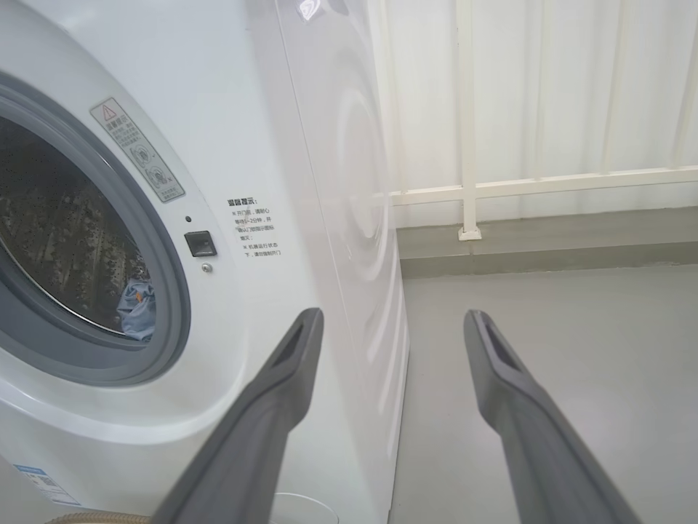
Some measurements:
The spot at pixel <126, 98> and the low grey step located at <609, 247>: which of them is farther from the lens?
low grey step located at <609, 247>
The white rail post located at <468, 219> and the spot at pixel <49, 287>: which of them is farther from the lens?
white rail post located at <468, 219>
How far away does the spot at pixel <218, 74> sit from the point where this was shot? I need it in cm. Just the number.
23.4
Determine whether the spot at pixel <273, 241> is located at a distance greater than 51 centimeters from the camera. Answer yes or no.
No.
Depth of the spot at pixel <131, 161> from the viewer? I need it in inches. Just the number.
11.7
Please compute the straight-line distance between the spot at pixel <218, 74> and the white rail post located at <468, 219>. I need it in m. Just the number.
1.070
